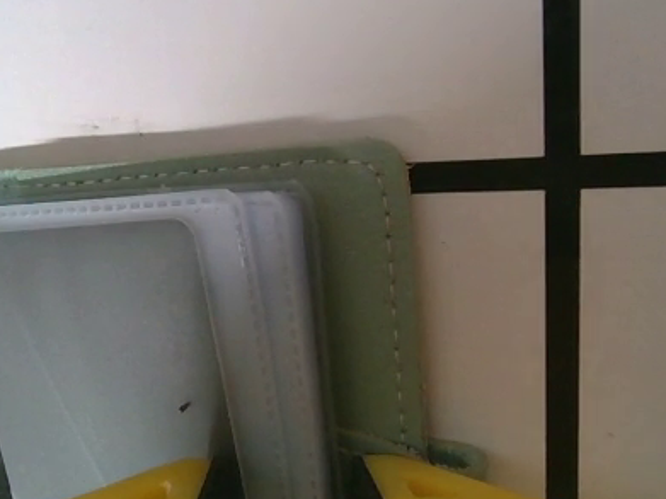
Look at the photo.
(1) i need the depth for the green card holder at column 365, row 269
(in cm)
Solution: 8.9
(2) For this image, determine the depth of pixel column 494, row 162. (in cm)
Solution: 8.3
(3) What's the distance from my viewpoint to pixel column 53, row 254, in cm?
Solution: 9.7
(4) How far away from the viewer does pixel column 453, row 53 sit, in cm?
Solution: 8.1
